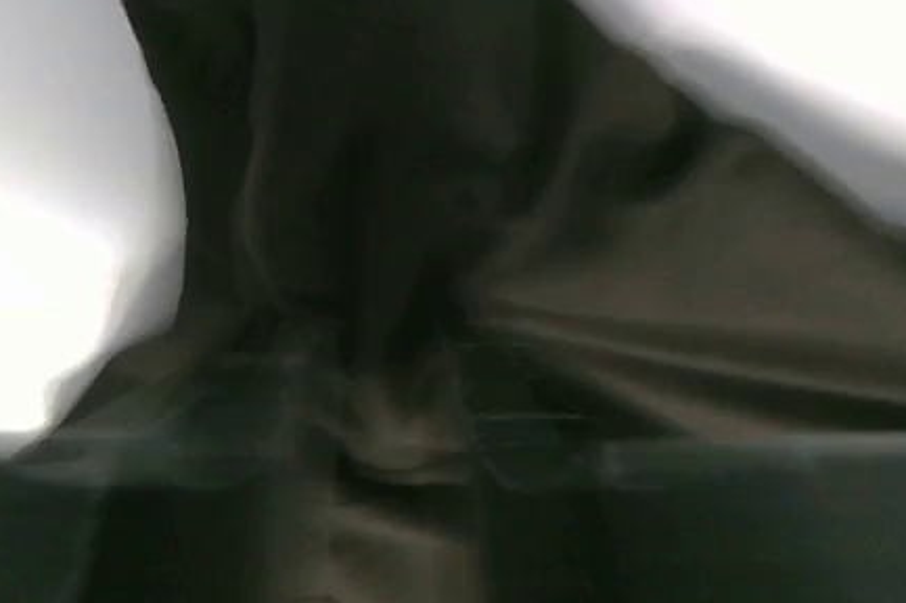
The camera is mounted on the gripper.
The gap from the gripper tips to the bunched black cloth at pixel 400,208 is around 3 centimetres.
